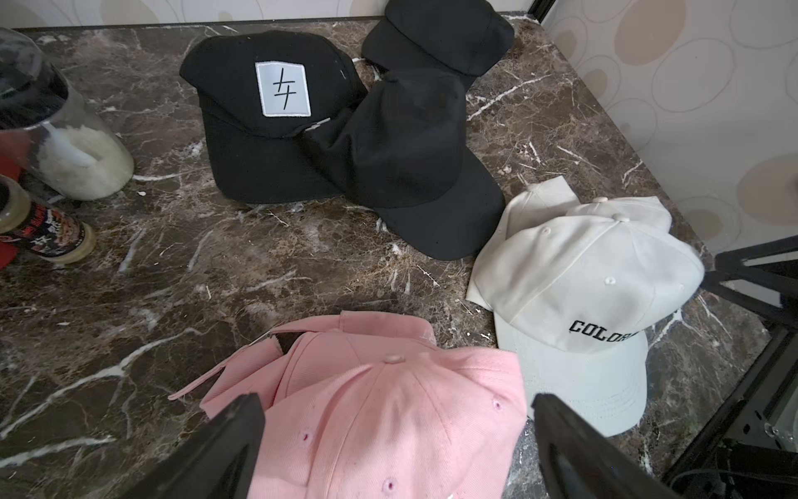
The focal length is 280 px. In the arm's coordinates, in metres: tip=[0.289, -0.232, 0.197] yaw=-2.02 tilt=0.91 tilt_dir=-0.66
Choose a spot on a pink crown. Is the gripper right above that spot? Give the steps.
Pink crown: pixel (388, 436)
Going straight down, the gripper lands at: (362, 395)
Offset right in the image: about 0.012 m
Offset up in the image: about -0.018 m
Image right, in the arm's axes = (cos(yaw), sin(yaw)) = (cos(-2.02), sin(-2.02)) = (-0.434, -0.901)
Image up, in the arm's axes = (-sin(yaw), cos(yaw)) = (0.901, -0.434)
Move = offset right * image right + offset up * image up = 0.012 * (-0.434, -0.901) + (-0.018) * (0.901, -0.434) = (-0.021, -0.003) m
Goal = tip + move = (0.289, -0.232) + (-0.021, -0.003) = (0.268, -0.235) m
Distance to move = sqrt((-0.021)^2 + (-0.003)^2) = 0.021 m
Lined up (within 0.02 m)? 0.021 >= 0.02, so no
